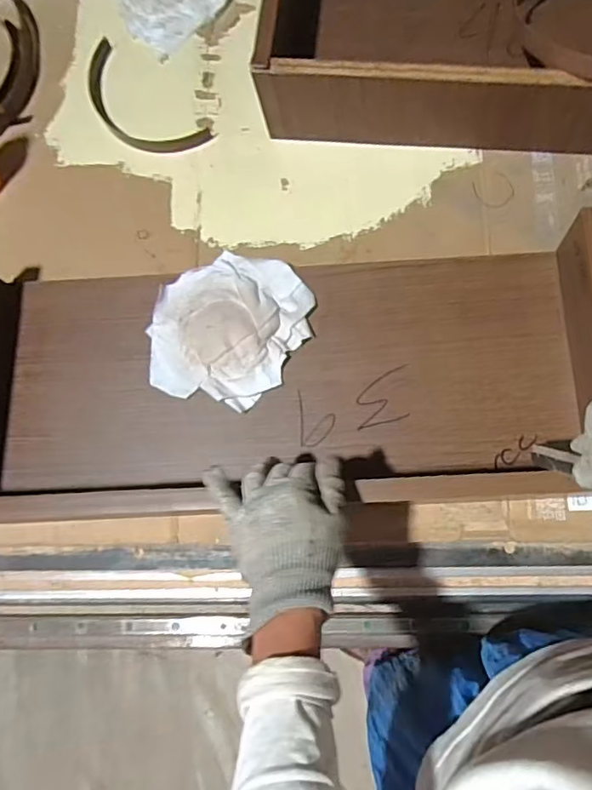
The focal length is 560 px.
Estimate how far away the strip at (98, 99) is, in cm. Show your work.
Edge pixels: (97, 44), (210, 141)
Physical size ≈ 20.0 cm
Apparent size = √((210 - 97)² + (141 - 44)²) = 149 px
Distance = focal length · physical size / apparent size = 560 · 20.0 / 149 = 75.2 cm
